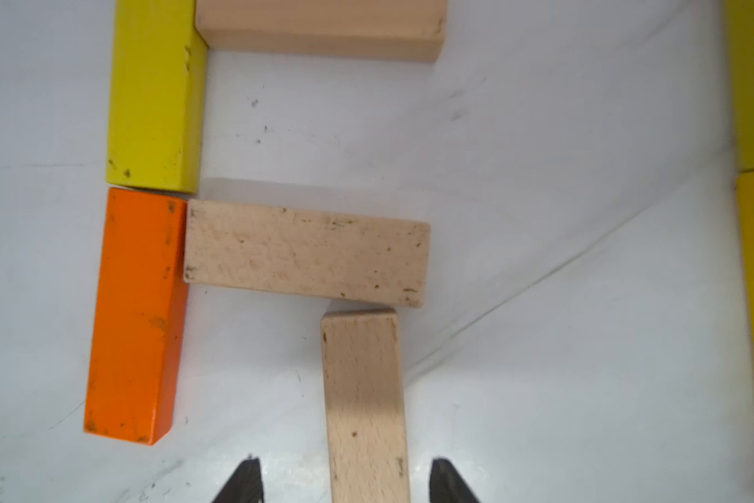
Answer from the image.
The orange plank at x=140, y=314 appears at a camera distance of 13 centimetres.
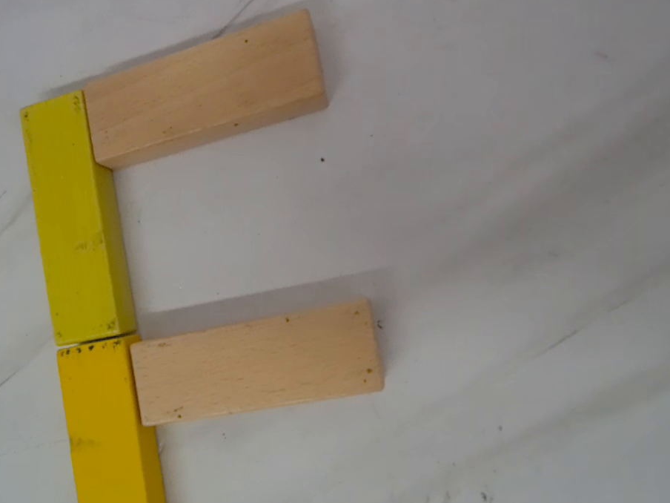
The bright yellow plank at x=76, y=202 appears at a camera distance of 19 centimetres.
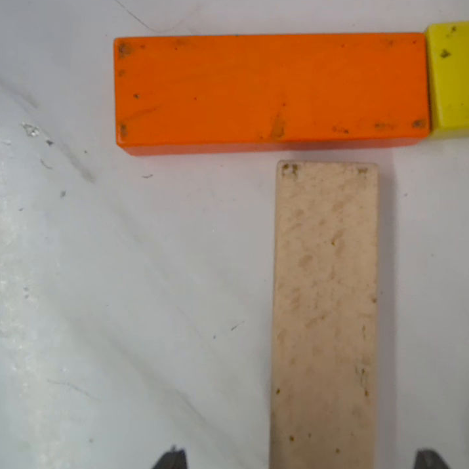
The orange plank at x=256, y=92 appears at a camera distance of 12 centimetres.
